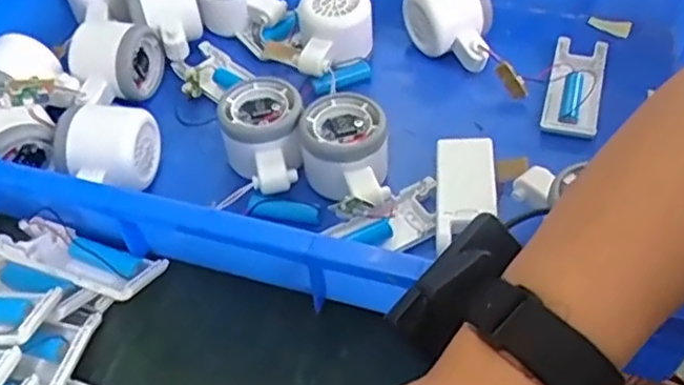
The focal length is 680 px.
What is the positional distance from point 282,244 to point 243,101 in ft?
0.485

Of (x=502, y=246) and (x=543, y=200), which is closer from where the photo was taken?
(x=502, y=246)

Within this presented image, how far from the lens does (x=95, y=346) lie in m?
0.413

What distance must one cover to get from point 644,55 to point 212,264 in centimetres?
37.8

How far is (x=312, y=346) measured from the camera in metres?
0.411

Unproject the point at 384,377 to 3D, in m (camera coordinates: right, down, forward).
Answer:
(0.023, 0.102, 0.381)

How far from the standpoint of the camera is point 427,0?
1.715 ft

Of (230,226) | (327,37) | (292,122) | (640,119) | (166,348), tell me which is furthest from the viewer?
(327,37)

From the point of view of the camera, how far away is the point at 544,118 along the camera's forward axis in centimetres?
50.9

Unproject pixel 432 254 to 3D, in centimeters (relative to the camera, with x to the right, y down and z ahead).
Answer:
(5.7, 3.9, 42.9)

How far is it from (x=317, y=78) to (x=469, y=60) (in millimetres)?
121

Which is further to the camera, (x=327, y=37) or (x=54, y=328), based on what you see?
(x=327, y=37)

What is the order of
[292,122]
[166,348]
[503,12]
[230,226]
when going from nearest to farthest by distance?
[230,226], [166,348], [292,122], [503,12]

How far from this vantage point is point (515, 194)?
1.415ft

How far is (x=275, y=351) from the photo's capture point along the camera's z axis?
0.412m

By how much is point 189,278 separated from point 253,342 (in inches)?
2.51

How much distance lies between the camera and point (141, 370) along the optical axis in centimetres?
40.2

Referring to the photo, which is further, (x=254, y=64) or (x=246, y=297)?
(x=254, y=64)

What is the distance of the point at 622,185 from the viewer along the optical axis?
0.902ft

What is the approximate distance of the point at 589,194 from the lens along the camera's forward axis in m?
0.283

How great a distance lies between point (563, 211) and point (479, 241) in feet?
0.140

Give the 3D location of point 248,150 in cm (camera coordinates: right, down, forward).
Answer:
(-6.3, -2.8, 46.1)
